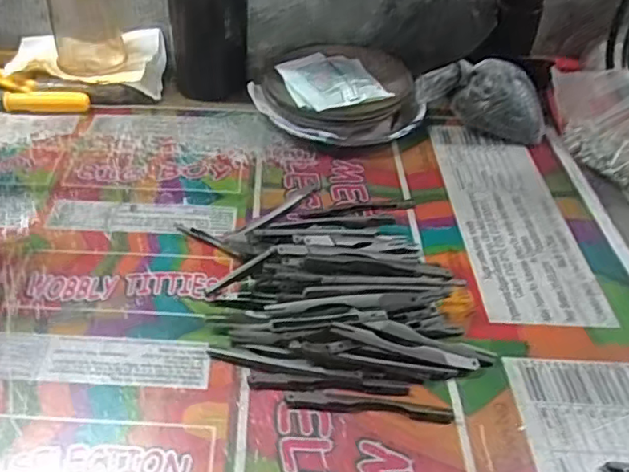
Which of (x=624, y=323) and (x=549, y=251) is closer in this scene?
(x=624, y=323)

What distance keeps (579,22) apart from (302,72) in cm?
25.2

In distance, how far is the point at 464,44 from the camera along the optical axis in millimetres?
484

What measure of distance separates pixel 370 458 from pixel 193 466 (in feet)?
0.26

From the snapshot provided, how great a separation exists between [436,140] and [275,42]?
0.593 ft

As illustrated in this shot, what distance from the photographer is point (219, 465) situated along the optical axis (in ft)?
0.86

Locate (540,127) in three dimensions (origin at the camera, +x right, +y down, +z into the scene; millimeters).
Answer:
(170, -83, 475)

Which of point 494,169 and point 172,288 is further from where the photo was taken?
point 494,169

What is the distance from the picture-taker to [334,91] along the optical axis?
46.2 cm

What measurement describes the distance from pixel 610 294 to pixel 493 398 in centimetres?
11.4

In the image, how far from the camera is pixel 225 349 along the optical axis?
12.04 inches

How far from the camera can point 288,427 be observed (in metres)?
0.28

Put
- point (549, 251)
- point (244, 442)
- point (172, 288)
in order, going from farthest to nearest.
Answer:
point (549, 251) > point (172, 288) > point (244, 442)

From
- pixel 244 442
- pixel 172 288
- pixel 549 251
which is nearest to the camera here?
pixel 244 442

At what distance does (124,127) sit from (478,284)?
29.2cm

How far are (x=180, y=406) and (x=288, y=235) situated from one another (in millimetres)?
116

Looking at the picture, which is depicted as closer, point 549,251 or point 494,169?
point 549,251

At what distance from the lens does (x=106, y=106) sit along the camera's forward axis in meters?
0.48

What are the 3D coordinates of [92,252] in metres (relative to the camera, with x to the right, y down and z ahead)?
(-0.138, 0.010, 0.355)

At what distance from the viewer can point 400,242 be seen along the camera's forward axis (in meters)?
0.38

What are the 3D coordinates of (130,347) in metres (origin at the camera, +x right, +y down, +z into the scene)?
(-0.098, 0.060, 0.305)

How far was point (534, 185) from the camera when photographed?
1.450ft

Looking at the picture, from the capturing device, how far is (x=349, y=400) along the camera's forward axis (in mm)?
293
